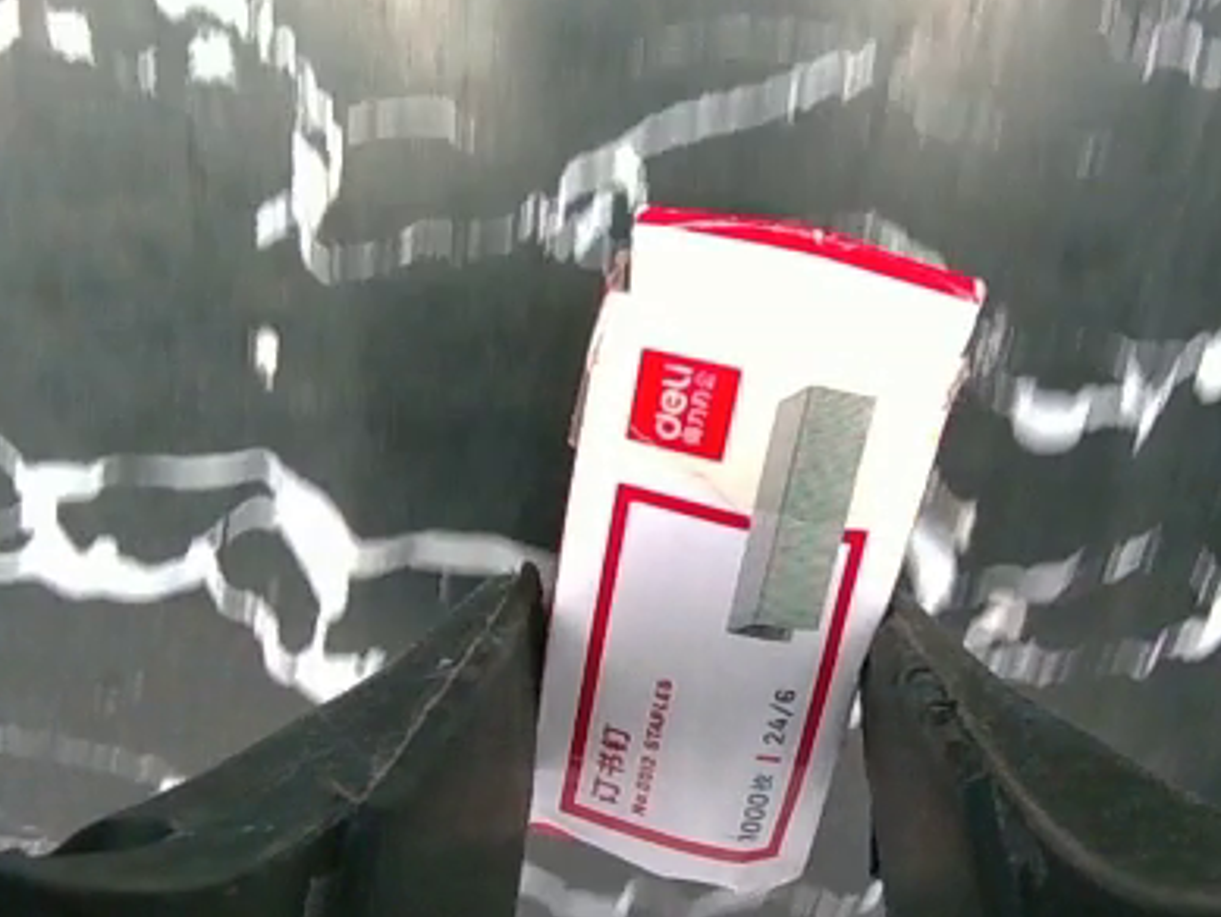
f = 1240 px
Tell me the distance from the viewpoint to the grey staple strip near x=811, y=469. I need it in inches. 4.9 in, roughly.
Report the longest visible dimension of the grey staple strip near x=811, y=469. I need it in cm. Probably 2.7 cm.
